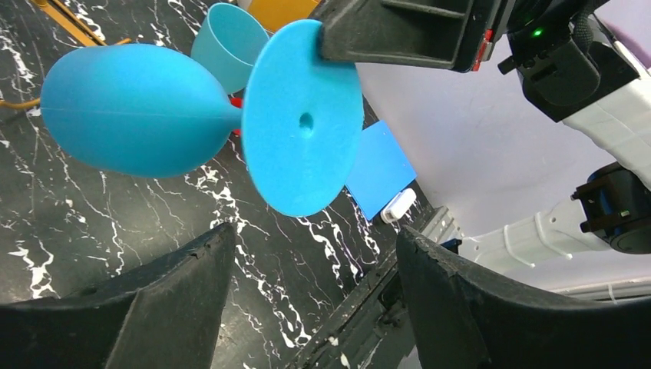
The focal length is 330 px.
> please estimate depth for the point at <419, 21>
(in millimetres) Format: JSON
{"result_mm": 152}
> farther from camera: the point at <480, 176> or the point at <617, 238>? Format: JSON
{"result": "point at <480, 176>"}
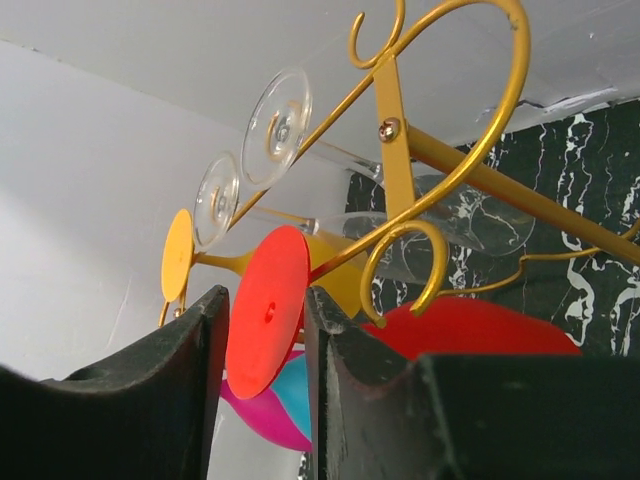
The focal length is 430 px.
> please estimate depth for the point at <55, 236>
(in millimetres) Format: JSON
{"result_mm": 546}
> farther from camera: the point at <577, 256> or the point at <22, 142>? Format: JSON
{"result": "point at <22, 142>"}
